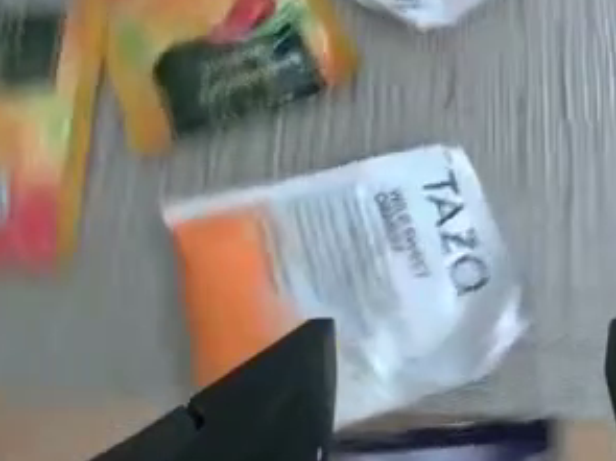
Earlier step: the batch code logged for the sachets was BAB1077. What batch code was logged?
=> The batch code logged was BAB1077.
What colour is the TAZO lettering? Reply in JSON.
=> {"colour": "black"}
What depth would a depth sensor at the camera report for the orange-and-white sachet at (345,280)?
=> About 174 mm.
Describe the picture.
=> Several packets, including one marked TAZO, lie on a grey wood-grain surface, with dark gripper parts showing at the edges.
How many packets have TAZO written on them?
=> Just one
